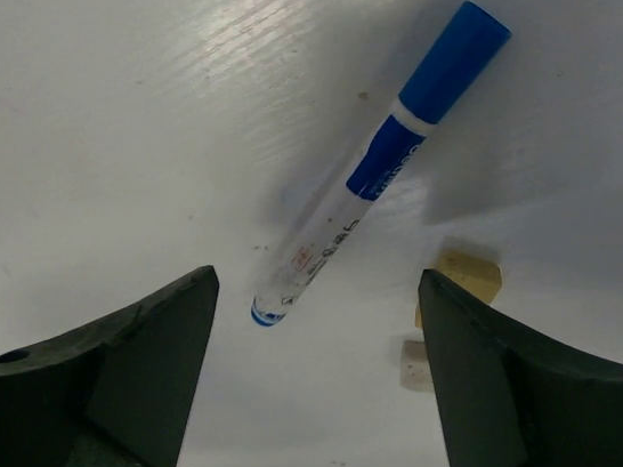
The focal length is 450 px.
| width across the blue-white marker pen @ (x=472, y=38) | 1.5 centimetres |
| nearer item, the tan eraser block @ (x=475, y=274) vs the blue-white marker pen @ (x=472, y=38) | the blue-white marker pen |
